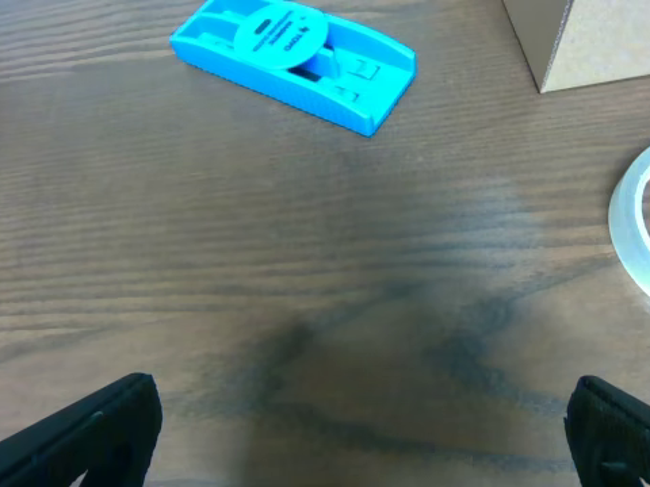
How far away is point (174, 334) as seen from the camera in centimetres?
20.6

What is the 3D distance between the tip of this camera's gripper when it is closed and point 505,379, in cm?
10.2

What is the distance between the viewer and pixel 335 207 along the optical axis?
0.218 metres

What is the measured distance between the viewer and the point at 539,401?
0.540 ft

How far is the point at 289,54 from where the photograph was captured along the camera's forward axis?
0.236 meters

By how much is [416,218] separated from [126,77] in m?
0.209

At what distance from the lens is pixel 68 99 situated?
0.949ft

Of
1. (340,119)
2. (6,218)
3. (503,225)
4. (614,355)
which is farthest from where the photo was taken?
(6,218)

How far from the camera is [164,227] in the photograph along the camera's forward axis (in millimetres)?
233

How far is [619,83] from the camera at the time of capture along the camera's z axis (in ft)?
0.714

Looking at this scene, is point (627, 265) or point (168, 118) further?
point (168, 118)

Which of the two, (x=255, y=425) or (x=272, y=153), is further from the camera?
(x=272, y=153)

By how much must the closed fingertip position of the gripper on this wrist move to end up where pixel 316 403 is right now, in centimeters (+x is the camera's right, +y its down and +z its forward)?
(-1.0, 3.2, 8.6)

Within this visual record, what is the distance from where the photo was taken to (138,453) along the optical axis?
92mm

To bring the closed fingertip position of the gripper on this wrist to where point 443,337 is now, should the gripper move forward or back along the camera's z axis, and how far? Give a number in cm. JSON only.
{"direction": "forward", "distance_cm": 8.7}

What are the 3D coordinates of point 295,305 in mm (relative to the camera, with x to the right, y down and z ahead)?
(-13, 28, 201)

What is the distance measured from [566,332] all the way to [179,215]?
7.54 inches

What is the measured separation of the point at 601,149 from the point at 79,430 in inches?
9.09

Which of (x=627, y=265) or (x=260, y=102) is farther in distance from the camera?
(x=260, y=102)

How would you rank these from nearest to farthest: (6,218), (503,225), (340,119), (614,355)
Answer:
(614,355)
(503,225)
(340,119)
(6,218)

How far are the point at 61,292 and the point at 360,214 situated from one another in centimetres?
15.4

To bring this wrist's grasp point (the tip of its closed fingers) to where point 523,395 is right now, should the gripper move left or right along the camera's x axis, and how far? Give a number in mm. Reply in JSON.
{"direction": "right", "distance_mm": 71}

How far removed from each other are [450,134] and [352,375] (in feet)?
0.427

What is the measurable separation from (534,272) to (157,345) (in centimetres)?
17.2

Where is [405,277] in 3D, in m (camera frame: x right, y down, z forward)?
(0.037, 0.015, 0.196)

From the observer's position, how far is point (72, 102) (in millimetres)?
287

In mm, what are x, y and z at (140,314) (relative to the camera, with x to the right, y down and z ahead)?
(-87, 33, 214)
